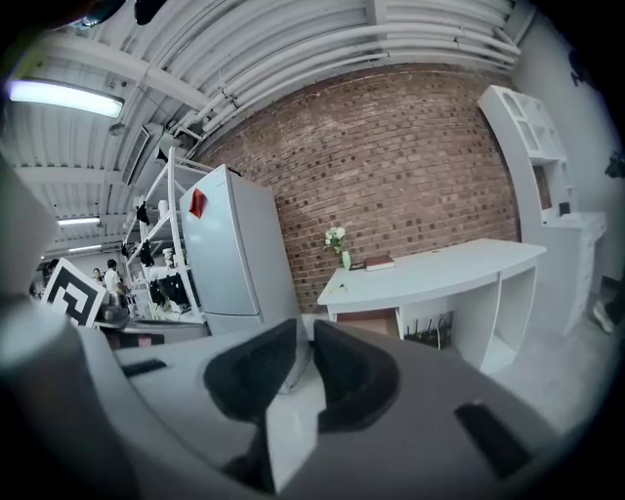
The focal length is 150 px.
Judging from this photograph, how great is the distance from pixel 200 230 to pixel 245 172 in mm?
845

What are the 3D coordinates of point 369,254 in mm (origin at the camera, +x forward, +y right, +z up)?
(1063, 457, -32)

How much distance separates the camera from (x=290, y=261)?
1.262 meters

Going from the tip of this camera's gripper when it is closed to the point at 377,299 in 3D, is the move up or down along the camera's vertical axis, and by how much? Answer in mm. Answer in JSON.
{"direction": "down", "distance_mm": 129}

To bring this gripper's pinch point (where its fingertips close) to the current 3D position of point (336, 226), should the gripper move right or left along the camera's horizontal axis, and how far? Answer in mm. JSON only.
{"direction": "right", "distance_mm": 218}

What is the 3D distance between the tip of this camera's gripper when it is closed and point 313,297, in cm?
118.6

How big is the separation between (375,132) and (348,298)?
4.066 feet

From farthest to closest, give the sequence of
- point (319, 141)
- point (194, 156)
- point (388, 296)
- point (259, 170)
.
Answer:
1. point (194, 156)
2. point (259, 170)
3. point (319, 141)
4. point (388, 296)

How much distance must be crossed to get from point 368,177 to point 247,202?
87.2 cm

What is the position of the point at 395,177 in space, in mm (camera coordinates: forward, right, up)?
(940, 638, 541)

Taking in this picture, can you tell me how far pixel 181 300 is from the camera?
2.639ft

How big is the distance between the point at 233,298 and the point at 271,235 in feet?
1.625

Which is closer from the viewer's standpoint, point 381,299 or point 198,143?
point 381,299

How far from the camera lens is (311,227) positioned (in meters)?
1.171

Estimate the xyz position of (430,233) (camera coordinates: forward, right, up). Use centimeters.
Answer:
(91.0, 89.7, 12.1)

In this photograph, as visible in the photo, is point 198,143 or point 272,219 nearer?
point 272,219

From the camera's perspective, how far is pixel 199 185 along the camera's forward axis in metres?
0.718

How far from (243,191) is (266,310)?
2.302ft

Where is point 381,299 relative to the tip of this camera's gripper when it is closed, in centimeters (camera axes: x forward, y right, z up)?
(39.3, 27.5, -12.9)

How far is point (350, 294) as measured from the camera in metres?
0.600

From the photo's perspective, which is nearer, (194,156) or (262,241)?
(262,241)

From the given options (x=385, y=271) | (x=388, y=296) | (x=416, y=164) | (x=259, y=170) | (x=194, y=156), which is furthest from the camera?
(x=194, y=156)

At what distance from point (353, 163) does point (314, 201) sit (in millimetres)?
422

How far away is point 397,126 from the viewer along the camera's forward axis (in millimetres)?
867

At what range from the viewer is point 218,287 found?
2.514ft

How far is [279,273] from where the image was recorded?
40.83 inches

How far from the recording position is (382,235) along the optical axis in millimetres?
1021
